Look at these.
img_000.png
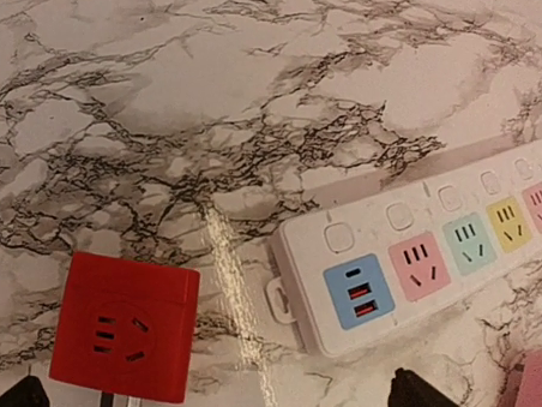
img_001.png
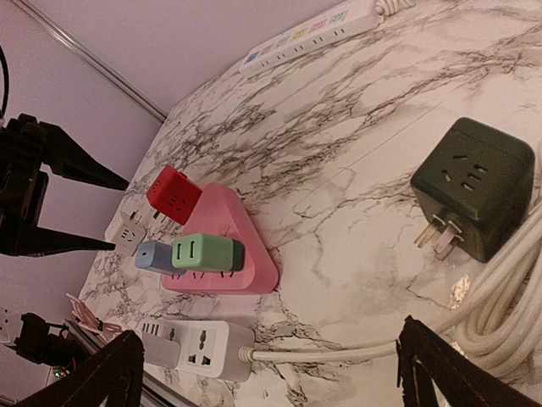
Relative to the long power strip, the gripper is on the left.
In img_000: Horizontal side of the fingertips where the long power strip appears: right
